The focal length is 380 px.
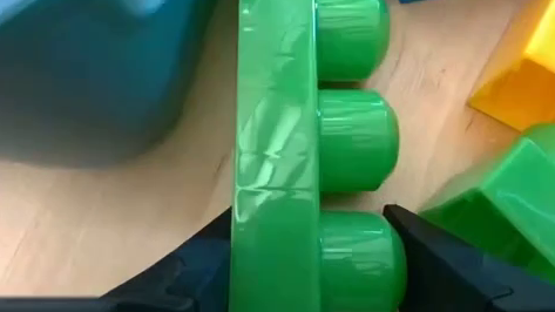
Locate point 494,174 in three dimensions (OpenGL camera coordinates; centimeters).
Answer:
(4.5, -0.4, -7.7)

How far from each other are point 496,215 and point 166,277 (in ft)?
0.216

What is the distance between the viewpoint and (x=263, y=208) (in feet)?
0.258

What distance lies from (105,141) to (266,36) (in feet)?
0.159

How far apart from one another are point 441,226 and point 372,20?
0.053 meters

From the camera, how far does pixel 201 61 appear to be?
12.2 centimetres

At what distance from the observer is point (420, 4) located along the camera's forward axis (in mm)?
125

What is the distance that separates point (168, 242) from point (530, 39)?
0.106 m

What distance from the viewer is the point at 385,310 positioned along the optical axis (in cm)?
7.9

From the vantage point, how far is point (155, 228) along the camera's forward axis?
109 mm

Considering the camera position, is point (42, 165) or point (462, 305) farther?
point (42, 165)

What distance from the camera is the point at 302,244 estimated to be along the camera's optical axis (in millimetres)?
77

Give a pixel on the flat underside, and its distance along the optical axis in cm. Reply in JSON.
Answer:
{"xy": [242, 282], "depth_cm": 7.6}

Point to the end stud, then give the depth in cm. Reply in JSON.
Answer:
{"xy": [372, 258], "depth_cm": 7.9}

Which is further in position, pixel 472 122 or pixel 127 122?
pixel 472 122

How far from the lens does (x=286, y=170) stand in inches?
3.17

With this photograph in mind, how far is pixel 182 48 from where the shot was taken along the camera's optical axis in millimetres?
93

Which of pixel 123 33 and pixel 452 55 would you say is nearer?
pixel 123 33

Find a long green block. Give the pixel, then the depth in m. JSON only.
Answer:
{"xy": [277, 148], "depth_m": 0.082}

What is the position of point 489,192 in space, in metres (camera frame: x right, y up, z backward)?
(0.043, -0.007, -0.076)
